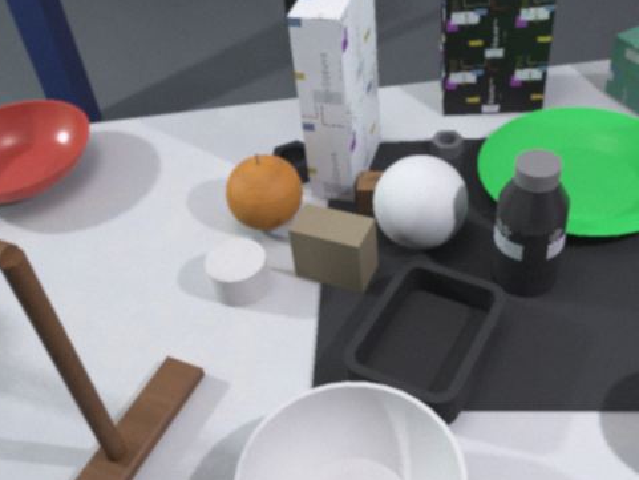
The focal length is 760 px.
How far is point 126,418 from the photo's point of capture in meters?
0.50

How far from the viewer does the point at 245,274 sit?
0.56 m

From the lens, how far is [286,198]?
1.991ft

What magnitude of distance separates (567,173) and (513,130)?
63 mm

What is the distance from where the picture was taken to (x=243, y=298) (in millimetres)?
574

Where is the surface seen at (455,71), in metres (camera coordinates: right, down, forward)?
(0.124, -0.155, 0.700)

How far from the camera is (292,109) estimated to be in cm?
77.0

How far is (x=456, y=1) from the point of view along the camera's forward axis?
2.146ft

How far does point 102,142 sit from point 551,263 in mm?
457

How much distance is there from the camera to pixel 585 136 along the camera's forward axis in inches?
26.44

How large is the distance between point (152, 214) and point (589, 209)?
0.37 metres

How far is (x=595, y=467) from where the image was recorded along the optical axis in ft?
1.49

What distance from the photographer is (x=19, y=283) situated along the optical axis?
365mm

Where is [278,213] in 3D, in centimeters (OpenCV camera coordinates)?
(-3.3, -2.1, 60.8)

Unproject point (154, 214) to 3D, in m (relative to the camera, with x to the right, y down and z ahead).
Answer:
(-0.146, -0.022, 0.671)
